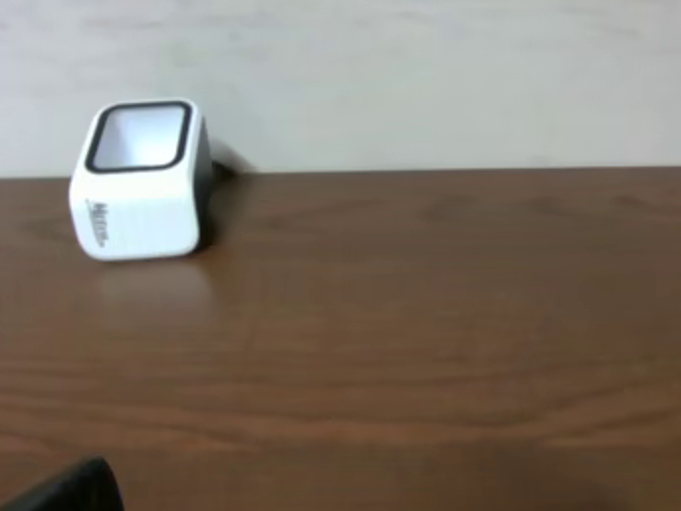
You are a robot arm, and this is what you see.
Estimate the true distance between the spot at pixel (398, 470) and the spot at pixel (295, 16). In mm, please.
408 mm.
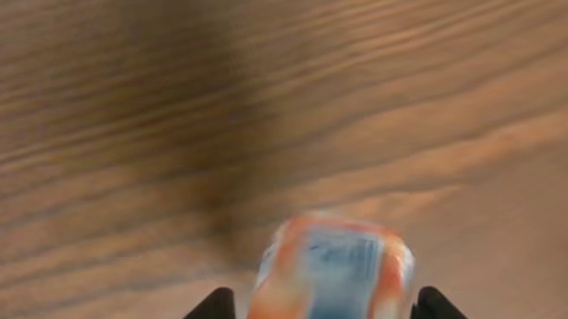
Estimate the true distance between the spot at pixel (492, 40) and the spot at pixel (512, 308). In mm, please.
147 mm.
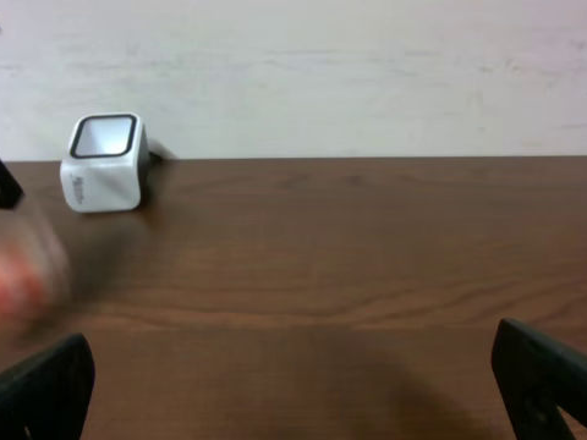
Estimate the true distance between the spot at pixel (427, 38) and the spot at pixel (585, 139). In mm, please.
307 mm.
